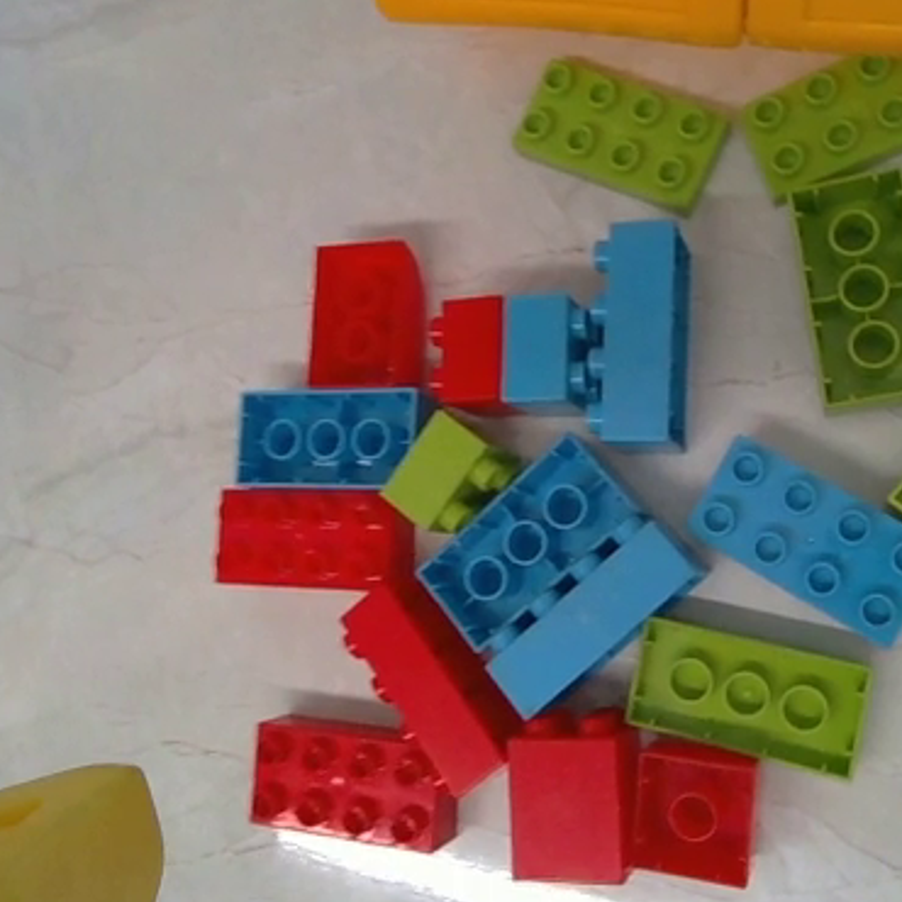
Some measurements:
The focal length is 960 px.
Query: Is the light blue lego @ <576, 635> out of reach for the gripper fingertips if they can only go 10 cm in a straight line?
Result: Yep.
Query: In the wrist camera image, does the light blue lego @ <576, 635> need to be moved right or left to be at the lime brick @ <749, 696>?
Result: right
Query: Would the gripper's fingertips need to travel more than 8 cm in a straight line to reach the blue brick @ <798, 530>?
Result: Yep.
